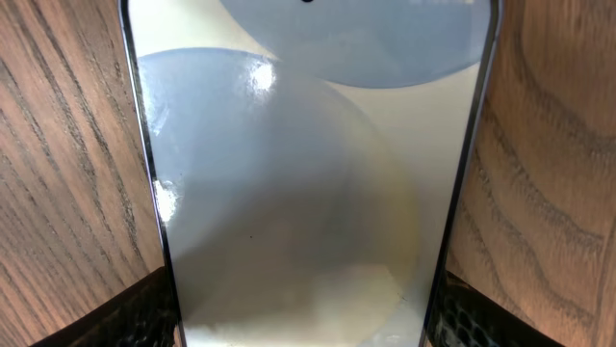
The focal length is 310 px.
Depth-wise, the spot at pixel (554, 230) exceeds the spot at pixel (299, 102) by 2.3 centimetres.
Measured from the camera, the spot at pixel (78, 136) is 8.0 centimetres away.
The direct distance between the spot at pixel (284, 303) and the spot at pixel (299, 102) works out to 5.4 centimetres.
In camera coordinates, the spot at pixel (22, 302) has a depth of 10.1 centimetres.
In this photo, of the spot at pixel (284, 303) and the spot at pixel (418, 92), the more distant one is the spot at pixel (284, 303).
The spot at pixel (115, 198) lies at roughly 8.6 centimetres from the camera.
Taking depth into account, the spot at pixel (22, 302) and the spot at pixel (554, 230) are 16.7 centimetres apart.
